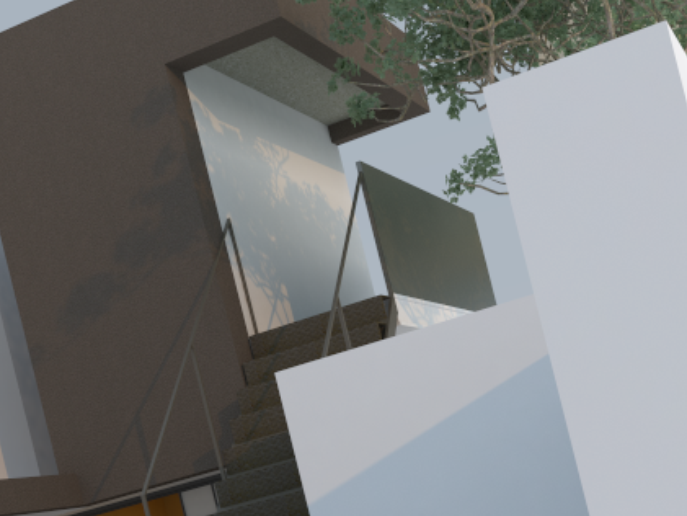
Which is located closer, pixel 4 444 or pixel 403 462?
pixel 403 462

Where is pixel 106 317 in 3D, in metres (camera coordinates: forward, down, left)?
(11.28, 0.46, 1.84)

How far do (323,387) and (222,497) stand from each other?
183 centimetres

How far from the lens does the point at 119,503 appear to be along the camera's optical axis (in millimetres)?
11856

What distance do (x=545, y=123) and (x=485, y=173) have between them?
7.48 meters

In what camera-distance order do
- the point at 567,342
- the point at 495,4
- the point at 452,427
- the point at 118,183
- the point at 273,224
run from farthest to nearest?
the point at 273,224 > the point at 118,183 > the point at 495,4 > the point at 452,427 > the point at 567,342

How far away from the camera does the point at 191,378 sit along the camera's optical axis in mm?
10973

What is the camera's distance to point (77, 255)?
450 inches

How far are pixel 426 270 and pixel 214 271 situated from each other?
1.99 meters

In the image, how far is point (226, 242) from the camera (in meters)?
11.3

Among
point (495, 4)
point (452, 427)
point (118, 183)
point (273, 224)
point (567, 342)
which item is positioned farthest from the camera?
point (273, 224)

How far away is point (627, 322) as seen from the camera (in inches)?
146

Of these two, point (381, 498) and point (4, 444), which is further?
point (4, 444)

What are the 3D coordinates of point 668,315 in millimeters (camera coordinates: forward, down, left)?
(3678, 147, -818)

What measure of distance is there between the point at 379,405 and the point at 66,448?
401cm

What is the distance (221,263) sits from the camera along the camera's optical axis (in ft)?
36.5

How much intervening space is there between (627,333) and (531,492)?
4.25m

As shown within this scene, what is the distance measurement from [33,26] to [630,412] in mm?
8909

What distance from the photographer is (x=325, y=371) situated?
27.2 ft

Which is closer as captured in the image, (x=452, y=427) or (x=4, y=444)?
(x=452, y=427)

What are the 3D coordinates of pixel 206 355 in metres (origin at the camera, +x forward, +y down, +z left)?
(10.95, 0.73, 1.04)

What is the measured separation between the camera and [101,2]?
11526 millimetres

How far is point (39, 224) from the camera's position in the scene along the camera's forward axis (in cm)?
1156
